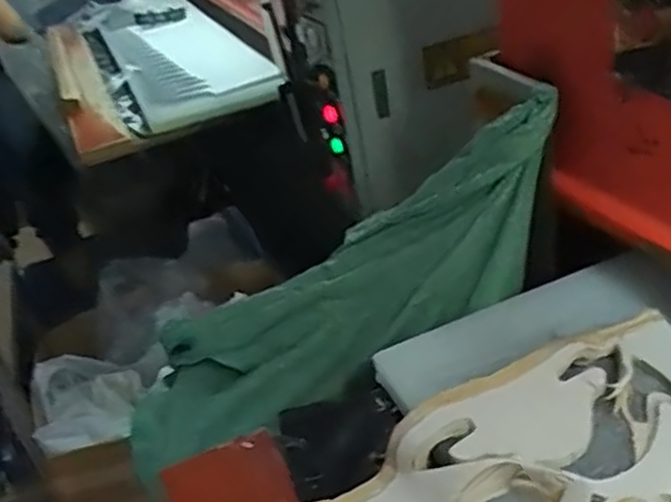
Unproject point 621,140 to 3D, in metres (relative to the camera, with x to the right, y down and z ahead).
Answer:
(0.298, -0.115, 0.758)

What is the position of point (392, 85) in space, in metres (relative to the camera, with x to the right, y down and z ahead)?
(0.103, -0.296, 1.331)

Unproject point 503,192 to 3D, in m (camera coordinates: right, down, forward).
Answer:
(0.193, -0.067, 0.837)

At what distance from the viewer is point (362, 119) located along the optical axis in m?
1.35

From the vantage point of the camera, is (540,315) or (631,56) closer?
(631,56)

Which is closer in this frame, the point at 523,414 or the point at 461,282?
the point at 523,414

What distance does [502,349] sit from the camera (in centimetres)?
79.4

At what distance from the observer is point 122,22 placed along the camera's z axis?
7.125 feet

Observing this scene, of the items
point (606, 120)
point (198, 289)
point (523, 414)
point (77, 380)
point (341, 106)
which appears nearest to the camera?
point (523, 414)

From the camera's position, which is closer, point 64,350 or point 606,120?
point 606,120

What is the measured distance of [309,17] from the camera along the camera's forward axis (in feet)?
4.12

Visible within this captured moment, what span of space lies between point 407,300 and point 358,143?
57.7cm

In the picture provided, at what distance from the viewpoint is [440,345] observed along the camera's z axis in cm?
80.2

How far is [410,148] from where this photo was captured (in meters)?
1.40

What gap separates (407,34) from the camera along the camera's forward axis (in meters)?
1.28

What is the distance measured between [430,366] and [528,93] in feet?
1.07

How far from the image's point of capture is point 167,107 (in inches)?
65.08

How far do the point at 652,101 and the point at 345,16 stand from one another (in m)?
0.65

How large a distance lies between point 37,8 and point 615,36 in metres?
2.04

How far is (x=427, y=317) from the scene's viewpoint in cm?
86.8

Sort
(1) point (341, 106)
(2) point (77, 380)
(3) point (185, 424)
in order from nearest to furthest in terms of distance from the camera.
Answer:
(3) point (185, 424) < (1) point (341, 106) < (2) point (77, 380)

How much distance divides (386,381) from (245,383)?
23.0 cm

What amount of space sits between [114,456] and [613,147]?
103.0cm
